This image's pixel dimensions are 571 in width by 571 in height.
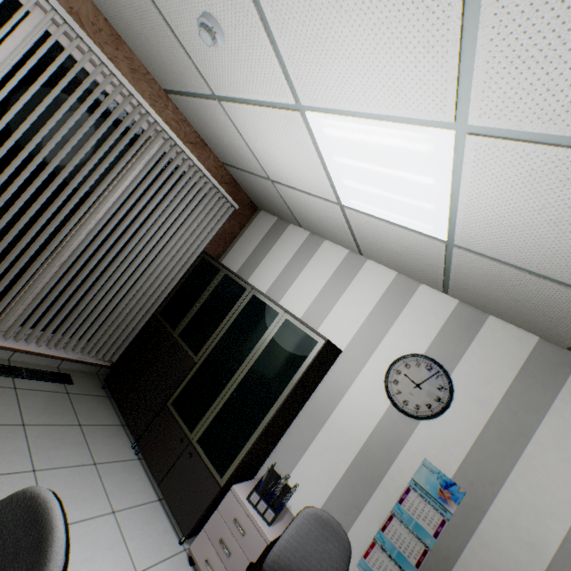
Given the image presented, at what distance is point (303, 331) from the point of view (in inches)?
110

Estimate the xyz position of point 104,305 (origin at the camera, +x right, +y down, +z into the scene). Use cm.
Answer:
(-218, 24, 344)

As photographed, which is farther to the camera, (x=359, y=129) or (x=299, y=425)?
(x=299, y=425)

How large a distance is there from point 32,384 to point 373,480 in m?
3.56

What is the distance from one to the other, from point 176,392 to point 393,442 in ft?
7.46

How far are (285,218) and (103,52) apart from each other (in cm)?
252

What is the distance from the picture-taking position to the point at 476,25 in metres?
0.95

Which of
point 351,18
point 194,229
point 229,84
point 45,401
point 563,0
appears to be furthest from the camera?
point 194,229

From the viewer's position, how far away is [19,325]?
292 centimetres

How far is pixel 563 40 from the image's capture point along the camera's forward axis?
0.85m

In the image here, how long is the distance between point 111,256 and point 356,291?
9.33 ft

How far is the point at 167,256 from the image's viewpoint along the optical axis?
148 inches

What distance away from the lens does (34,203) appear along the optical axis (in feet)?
8.64

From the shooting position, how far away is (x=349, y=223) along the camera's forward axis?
293 cm

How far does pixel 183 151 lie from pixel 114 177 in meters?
0.82

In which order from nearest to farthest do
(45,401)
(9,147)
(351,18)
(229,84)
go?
(351,18), (229,84), (9,147), (45,401)

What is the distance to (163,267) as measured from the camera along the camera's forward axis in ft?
12.3

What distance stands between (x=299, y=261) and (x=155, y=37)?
259 cm

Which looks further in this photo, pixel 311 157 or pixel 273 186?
pixel 273 186

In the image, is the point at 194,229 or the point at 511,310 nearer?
the point at 511,310

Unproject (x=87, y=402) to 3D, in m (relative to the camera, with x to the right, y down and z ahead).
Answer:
(-2.29, 1.36, 3.30)

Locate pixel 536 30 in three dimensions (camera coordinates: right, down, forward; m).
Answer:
(0.76, -0.77, 0.86)

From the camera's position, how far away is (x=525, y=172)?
1268mm
